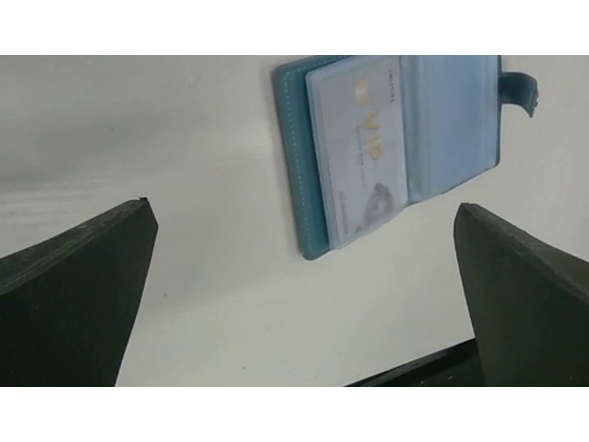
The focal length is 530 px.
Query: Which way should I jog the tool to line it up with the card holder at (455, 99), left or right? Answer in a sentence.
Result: Pretty sure it's right.
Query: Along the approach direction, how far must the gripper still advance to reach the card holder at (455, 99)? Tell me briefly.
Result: 13.7 cm ahead.
